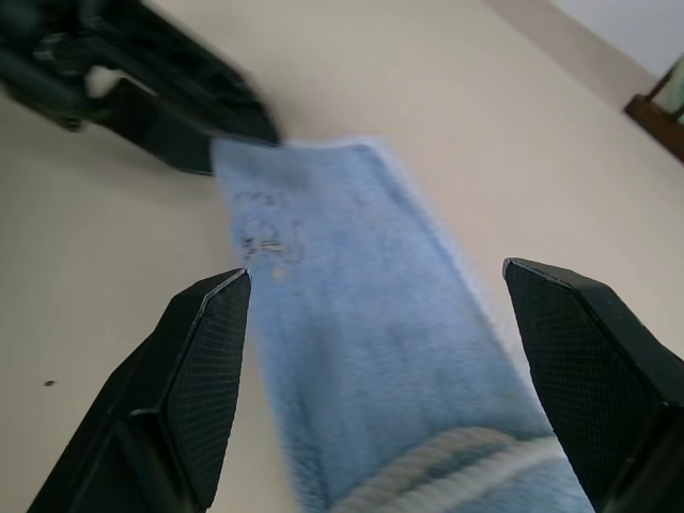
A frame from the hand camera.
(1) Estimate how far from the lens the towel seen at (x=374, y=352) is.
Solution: about 17.4 centimetres
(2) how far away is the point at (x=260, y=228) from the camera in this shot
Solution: about 19.8 centimetres
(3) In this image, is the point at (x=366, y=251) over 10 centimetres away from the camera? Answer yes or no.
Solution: yes
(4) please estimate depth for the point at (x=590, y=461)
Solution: about 6.9 centimetres
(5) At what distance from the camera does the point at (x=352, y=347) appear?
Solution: about 17.3 centimetres
